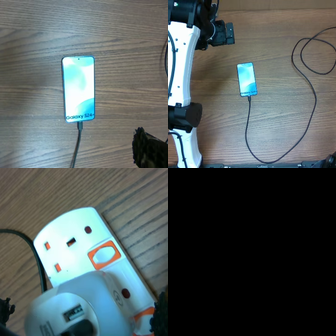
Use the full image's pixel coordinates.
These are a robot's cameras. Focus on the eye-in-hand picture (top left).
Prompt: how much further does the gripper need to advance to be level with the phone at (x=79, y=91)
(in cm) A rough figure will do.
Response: 24

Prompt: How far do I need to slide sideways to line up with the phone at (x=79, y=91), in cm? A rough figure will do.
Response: 4 right

